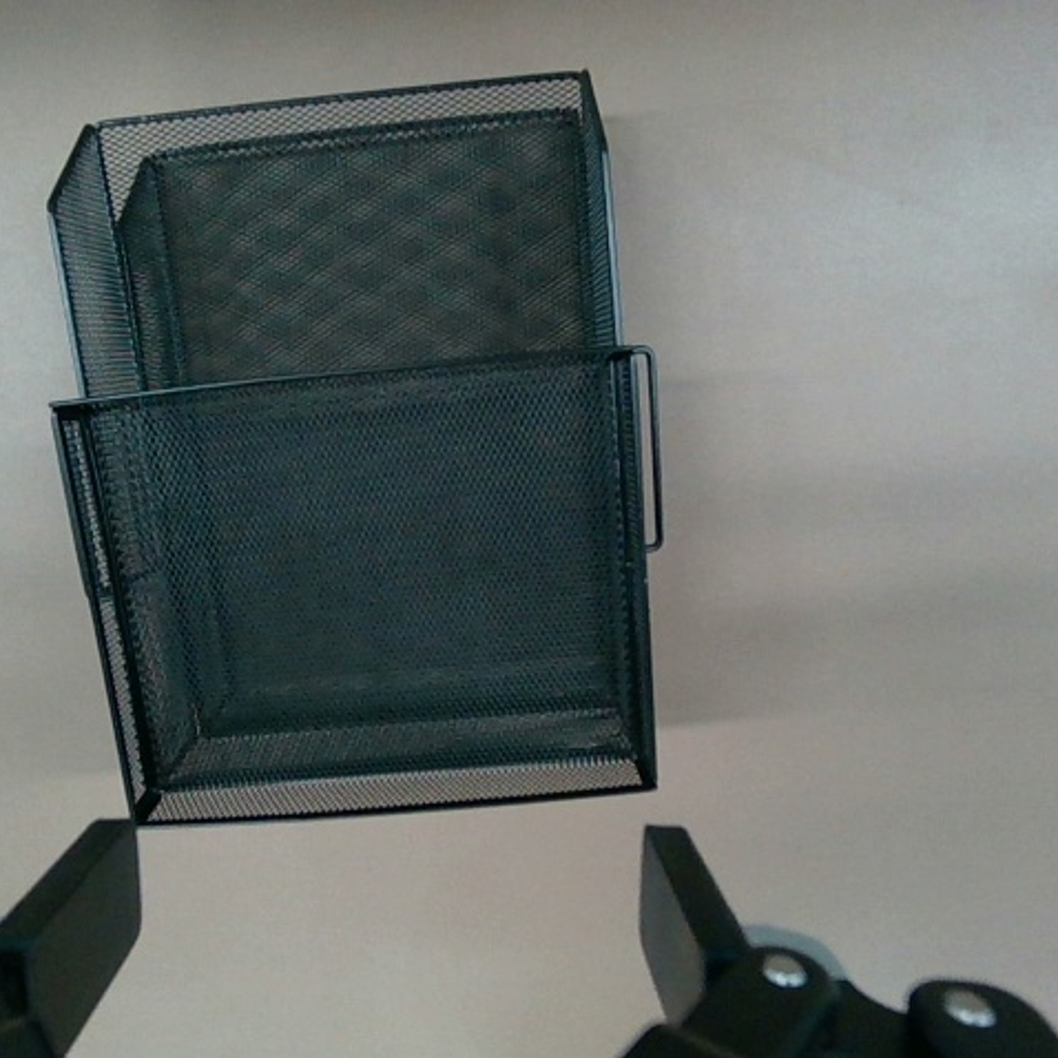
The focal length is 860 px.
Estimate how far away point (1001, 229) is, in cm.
47.8
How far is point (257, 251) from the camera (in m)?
0.490
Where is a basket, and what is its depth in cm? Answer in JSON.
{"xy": [368, 576], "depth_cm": 51.9}
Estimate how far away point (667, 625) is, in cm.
53.0
